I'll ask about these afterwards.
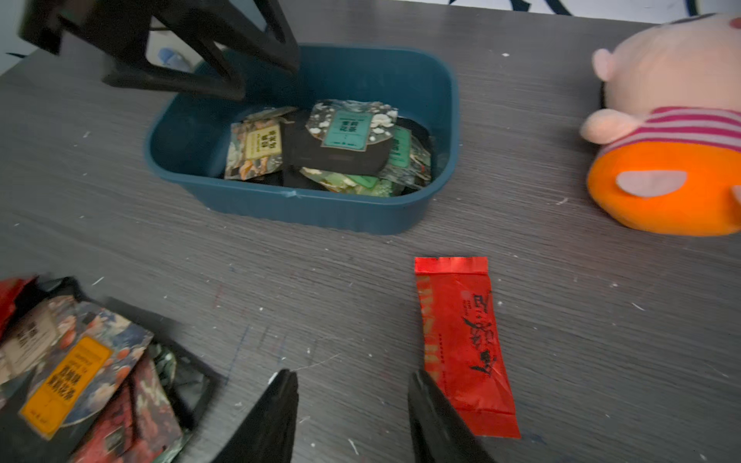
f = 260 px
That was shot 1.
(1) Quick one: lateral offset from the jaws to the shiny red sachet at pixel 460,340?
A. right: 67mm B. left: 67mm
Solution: A. right: 67mm
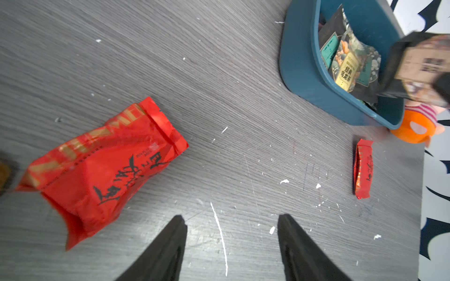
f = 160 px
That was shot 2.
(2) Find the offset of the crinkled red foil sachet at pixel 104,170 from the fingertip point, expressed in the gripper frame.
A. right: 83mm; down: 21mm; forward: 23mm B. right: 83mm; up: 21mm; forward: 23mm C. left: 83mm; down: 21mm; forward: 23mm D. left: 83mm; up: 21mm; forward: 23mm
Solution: D. left: 83mm; up: 21mm; forward: 23mm
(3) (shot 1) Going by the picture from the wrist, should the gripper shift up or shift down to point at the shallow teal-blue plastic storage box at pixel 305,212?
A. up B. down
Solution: A. up
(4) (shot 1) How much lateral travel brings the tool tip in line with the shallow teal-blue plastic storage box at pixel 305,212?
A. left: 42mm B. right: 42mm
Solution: A. left: 42mm
